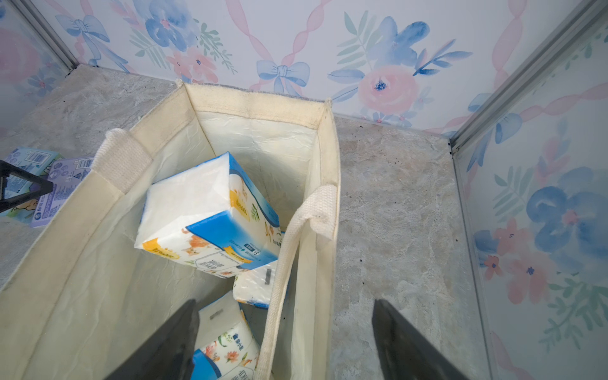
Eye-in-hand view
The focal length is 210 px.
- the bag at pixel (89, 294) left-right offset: Left by 15.4 cm.
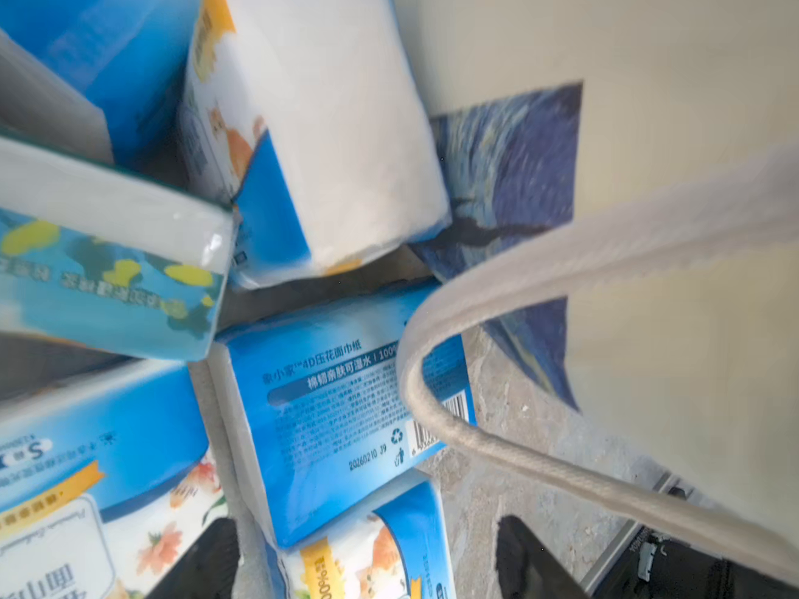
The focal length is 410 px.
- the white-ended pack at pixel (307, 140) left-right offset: Left by 2.0 cm.
